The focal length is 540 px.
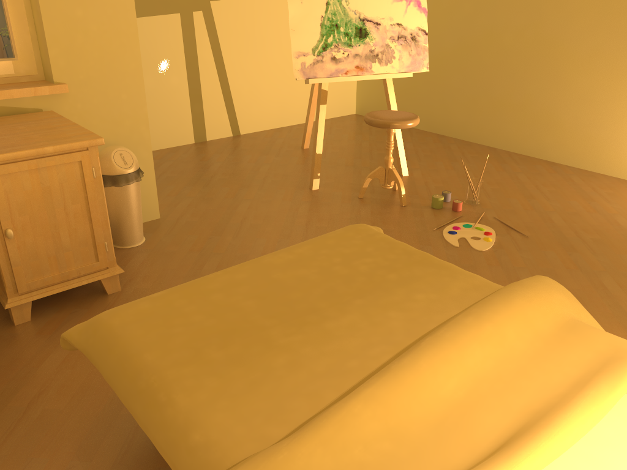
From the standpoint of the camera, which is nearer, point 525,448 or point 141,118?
point 525,448

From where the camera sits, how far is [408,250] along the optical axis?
1948mm

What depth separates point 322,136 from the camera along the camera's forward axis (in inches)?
146

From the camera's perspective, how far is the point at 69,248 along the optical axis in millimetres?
2283

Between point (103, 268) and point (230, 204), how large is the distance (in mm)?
1214

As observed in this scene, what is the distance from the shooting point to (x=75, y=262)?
2.32 metres

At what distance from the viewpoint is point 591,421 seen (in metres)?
1.16

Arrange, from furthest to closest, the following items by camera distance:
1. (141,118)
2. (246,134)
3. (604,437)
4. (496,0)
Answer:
(246,134) → (496,0) → (141,118) → (604,437)

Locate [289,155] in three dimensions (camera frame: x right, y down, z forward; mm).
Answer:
(-197, -667, 4533)

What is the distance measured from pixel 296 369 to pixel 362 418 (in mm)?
258

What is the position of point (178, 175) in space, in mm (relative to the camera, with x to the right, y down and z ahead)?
(-998, -437, 4015)

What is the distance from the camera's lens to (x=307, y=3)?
11.3 ft

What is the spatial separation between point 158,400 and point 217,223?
2.02m

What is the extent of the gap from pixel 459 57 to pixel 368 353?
13.4 feet

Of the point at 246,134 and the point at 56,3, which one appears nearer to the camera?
the point at 56,3

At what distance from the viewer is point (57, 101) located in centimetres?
270

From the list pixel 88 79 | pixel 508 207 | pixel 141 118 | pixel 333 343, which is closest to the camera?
pixel 333 343

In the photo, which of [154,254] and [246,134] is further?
[246,134]

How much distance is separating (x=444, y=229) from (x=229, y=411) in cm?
221

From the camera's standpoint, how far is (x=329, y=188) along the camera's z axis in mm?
3790

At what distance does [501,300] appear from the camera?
1.52 meters

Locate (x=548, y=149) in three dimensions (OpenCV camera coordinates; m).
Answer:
(1.92, -0.70, 4.42)

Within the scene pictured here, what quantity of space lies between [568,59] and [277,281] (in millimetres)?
3468
